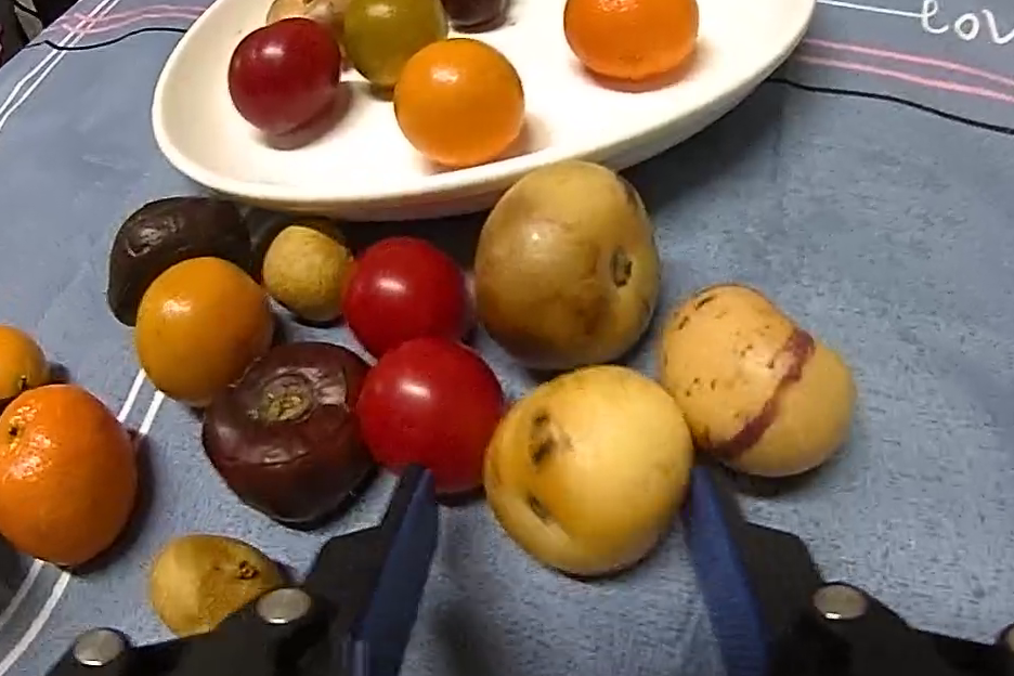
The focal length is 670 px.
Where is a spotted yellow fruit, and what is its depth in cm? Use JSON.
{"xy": [592, 469], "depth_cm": 10.4}
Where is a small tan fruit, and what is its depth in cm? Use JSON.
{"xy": [212, 583], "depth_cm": 10.7}
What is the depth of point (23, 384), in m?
0.147
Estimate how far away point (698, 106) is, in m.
0.156
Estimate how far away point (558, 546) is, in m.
0.110
